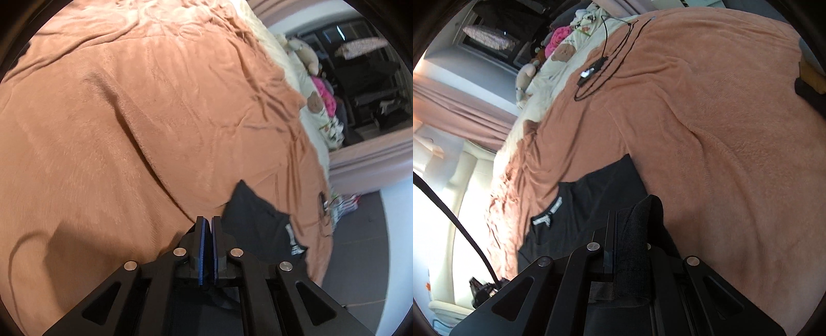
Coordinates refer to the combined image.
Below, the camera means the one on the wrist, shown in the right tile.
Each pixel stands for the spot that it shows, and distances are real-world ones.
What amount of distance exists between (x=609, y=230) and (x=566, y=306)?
5.7cm

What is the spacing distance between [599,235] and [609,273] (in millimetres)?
31

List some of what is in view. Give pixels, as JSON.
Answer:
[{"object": "orange blanket", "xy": [722, 128]}, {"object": "black shirt", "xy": [593, 203]}]

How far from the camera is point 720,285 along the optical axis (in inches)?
1.91

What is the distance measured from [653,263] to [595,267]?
28 mm

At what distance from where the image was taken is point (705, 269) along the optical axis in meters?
0.060

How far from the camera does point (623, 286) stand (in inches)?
2.40

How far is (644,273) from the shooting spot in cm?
6.5

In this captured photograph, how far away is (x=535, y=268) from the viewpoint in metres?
0.060

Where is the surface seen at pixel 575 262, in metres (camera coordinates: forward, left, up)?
(0.068, 0.020, -0.043)

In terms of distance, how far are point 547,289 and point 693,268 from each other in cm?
6.7

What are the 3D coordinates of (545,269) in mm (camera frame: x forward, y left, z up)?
(61, 33, -45)

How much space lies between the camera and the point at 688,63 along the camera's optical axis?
20.7 cm

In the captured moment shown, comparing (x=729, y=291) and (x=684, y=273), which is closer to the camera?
(x=729, y=291)

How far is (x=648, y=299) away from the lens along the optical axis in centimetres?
5.4

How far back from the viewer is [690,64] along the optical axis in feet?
0.670
